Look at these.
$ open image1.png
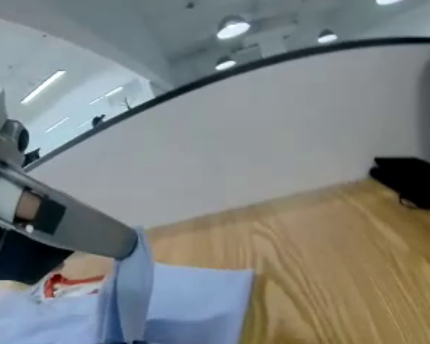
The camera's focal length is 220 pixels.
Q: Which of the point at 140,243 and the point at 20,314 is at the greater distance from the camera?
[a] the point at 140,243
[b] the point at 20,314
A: [b]
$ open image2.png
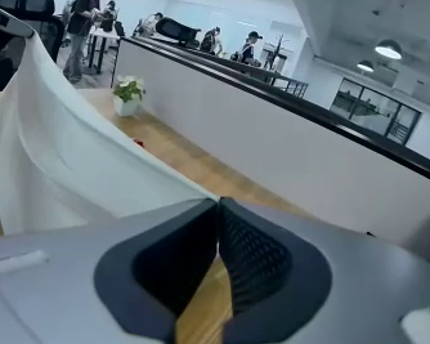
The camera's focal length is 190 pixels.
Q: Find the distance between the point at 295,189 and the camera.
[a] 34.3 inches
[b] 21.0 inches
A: [b]
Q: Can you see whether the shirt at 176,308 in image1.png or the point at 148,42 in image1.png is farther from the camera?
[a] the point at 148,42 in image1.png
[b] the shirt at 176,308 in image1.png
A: [a]
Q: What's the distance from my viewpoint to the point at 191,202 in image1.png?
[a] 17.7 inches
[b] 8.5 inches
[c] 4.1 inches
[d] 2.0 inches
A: [a]
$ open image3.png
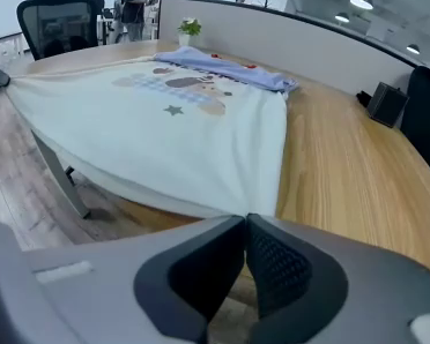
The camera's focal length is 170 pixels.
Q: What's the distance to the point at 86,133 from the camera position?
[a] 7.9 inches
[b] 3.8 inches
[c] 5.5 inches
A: [a]
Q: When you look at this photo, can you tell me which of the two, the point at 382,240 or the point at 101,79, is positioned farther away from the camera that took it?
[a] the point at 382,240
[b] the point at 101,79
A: [b]
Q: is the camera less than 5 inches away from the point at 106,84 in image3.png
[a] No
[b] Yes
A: [a]
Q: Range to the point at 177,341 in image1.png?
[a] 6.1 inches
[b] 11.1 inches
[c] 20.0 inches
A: [a]
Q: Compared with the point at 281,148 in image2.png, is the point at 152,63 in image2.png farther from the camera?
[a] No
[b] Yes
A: [b]
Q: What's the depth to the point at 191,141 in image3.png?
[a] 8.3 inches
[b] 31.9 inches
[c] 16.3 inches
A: [a]
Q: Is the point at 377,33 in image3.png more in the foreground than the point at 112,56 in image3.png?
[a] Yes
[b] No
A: [b]
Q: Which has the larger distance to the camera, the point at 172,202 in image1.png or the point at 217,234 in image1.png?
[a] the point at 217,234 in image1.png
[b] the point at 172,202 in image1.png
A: [b]
